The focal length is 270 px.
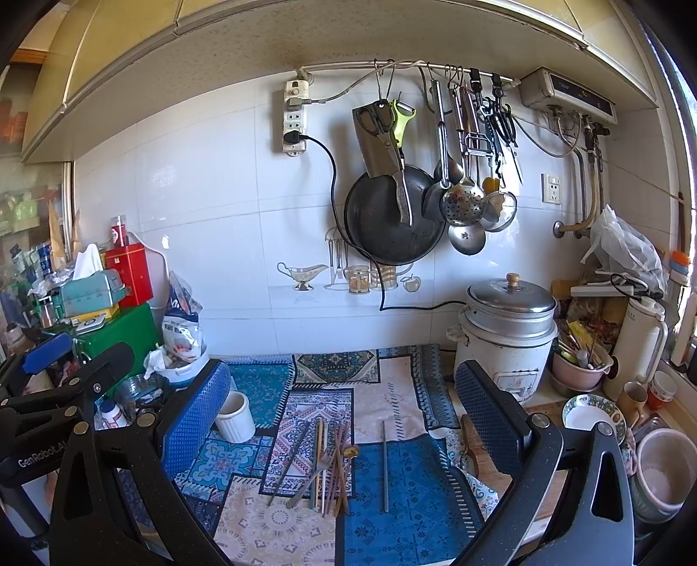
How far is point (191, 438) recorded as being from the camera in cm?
7.5

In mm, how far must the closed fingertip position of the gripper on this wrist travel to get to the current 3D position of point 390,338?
641

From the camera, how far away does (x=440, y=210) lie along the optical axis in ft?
1.85

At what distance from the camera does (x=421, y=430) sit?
20.05 inches

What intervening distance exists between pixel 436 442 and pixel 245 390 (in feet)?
1.71

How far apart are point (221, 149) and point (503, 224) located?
757 millimetres

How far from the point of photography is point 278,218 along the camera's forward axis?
2.167 feet

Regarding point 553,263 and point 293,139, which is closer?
point 293,139

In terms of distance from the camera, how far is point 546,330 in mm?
454

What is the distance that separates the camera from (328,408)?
2.045 feet

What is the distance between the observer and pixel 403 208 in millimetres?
531

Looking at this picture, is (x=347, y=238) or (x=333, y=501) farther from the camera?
(x=347, y=238)

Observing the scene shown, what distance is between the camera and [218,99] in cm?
55.7

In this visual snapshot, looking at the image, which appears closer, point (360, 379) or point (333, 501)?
point (333, 501)

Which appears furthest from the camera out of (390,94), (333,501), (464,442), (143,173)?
(143,173)

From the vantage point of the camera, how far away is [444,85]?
476 mm

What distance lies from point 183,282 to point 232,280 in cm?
14.9

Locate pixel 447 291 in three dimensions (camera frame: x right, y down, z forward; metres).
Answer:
(0.291, 0.008, 0.695)

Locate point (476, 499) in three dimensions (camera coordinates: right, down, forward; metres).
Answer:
(0.239, 0.374, 0.319)

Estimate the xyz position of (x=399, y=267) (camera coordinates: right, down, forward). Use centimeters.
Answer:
(15.0, -5.4, 68.3)

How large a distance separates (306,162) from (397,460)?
2.313 ft

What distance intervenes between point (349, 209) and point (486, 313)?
1.243 ft

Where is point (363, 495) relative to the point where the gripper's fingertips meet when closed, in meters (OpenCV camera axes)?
(0.039, 0.337, 0.248)

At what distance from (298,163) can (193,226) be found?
0.35 m

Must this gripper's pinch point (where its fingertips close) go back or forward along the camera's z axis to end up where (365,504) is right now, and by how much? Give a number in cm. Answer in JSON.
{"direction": "forward", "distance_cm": 22.8}

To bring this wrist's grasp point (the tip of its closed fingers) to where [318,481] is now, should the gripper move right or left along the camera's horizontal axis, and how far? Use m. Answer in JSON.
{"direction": "left", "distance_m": 0.044}

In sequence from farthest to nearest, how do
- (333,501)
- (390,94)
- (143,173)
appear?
(143,173) > (390,94) > (333,501)
